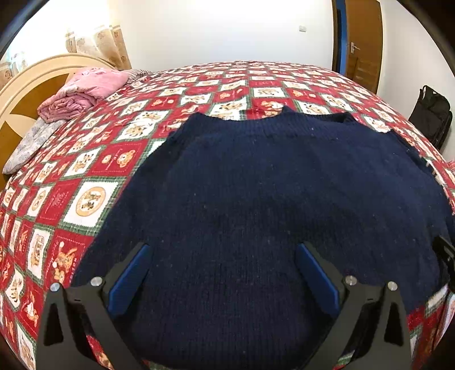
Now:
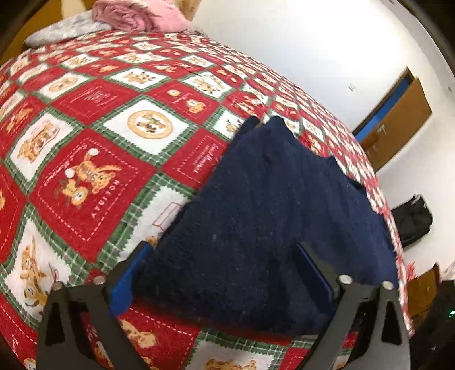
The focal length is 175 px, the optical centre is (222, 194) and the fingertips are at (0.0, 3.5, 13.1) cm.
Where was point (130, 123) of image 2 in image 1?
[77, 209]
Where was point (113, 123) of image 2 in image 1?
[68, 216]
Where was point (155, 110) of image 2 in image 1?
[92, 186]
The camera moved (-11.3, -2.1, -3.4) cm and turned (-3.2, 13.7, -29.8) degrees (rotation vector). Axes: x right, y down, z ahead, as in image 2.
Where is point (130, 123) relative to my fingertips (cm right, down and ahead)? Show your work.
In image 1: (77, 209)
Lens distortion: too large to triangulate
Depth ≈ 15.6 cm
Right of the camera ≈ -9.8 cm
Down from the camera ≈ -7.5 cm
Offset = (right, down, depth) - fingertips = (-9.8, -7.5, 15.6) - (0.0, 3.5, 13.1) = (-9.8, -11.0, 2.5) cm
Between the fingers? no
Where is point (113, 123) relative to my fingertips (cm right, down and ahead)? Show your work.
In image 1: (68, 216)
Lens distortion: too large to triangulate
Depth ≈ 14.6 cm
Right of the camera ≈ -11.4 cm
Down from the camera ≈ -7.3 cm
Offset = (right, down, depth) - fingertips = (-11.4, -7.3, 14.6) - (0.0, 3.5, 13.1) = (-11.4, -10.8, 1.5) cm
Between the fingers? no
